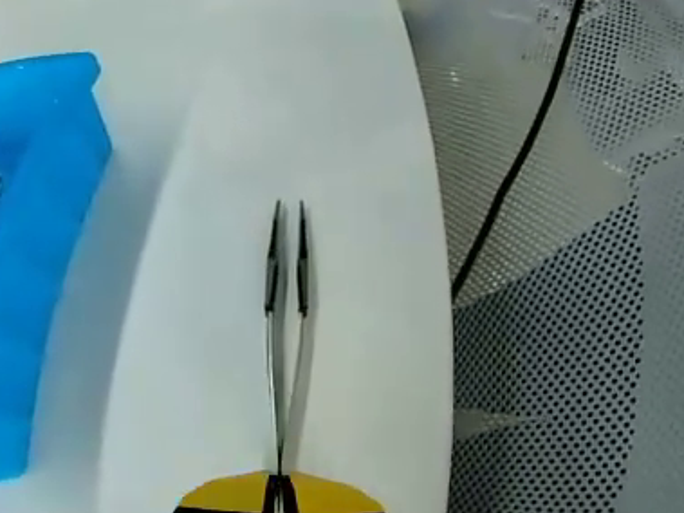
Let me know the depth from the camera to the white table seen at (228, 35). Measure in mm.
204 mm

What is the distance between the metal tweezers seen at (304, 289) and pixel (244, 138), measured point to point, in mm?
81 mm

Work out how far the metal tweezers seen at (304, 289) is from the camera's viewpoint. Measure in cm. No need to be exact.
14 cm

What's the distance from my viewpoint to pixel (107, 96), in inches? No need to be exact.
7 in

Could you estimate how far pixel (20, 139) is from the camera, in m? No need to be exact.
0.14 m

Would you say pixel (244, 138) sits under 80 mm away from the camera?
No

